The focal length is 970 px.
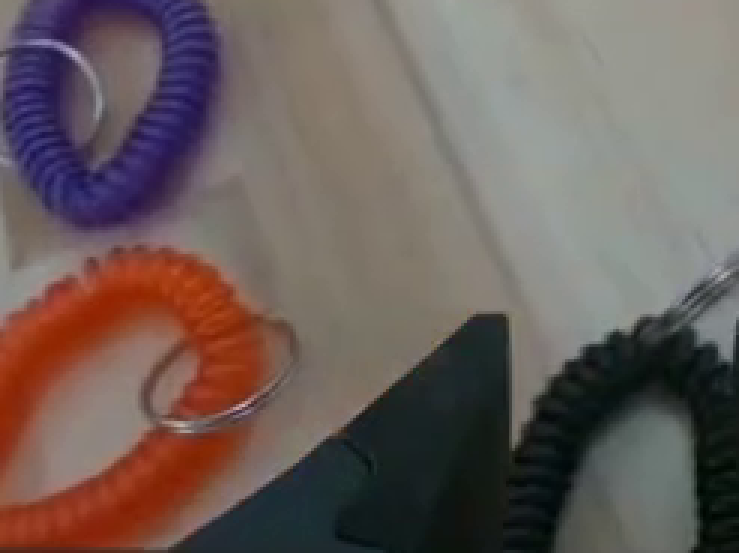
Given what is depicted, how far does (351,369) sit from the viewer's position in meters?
0.15

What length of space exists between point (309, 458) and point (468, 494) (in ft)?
0.04

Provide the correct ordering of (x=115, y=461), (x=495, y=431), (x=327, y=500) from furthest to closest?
(x=115, y=461)
(x=495, y=431)
(x=327, y=500)

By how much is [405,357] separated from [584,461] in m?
0.03

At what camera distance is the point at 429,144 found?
0.16m

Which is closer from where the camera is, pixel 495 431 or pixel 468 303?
pixel 495 431

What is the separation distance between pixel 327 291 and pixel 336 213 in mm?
14

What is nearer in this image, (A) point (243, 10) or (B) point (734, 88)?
(B) point (734, 88)

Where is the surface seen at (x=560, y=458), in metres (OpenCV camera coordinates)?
(0.027, 0.025, 0.136)

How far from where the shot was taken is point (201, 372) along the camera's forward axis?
15.3cm

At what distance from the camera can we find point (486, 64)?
166 millimetres

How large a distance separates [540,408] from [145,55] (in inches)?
4.00

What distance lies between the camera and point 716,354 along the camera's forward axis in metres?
0.14

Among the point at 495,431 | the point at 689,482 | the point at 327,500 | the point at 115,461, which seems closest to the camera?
the point at 327,500

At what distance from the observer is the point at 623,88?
6.16 inches

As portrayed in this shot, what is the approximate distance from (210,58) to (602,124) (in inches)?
2.80

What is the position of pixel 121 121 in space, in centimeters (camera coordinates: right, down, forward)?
(-4.4, -2.8, 18.3)

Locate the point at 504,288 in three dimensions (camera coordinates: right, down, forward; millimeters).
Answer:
(21, 2, 150)

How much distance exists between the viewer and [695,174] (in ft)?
0.48

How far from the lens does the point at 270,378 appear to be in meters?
0.15

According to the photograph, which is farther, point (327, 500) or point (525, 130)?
point (525, 130)

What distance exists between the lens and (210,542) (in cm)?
6.5

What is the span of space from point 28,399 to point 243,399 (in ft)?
0.12
